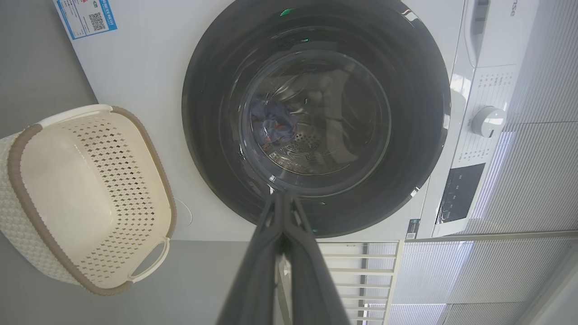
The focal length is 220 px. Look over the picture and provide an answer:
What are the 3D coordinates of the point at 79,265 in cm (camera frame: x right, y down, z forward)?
(-37.4, 19.2, 37.5)

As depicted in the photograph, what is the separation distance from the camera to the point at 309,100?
0.452 metres

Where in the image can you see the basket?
(27, 135)

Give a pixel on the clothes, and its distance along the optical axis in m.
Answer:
(273, 129), 0.507 m

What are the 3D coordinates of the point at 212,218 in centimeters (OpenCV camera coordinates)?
(-19.0, 15.1, 54.9)

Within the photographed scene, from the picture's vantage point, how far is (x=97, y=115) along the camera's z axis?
1.158 feet

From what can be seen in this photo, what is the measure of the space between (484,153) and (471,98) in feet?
0.404

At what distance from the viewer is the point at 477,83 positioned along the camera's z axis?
0.354 m

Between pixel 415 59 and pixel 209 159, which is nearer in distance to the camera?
pixel 415 59

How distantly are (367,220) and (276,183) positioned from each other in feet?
0.669

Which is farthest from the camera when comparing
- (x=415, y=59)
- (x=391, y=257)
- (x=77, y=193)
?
(x=391, y=257)

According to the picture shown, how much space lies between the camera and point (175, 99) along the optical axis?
1.364 feet

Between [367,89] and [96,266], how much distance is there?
0.579 metres

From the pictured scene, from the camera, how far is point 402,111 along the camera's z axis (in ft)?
1.220

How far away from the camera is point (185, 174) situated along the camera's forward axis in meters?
0.496

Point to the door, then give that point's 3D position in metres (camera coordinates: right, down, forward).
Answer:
[419,81], at (0.202, -0.119, 0.336)

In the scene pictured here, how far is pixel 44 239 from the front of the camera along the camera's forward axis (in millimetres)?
238

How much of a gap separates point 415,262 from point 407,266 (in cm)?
6.3

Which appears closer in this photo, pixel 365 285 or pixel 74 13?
pixel 74 13

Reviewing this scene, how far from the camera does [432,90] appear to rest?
33.7 cm
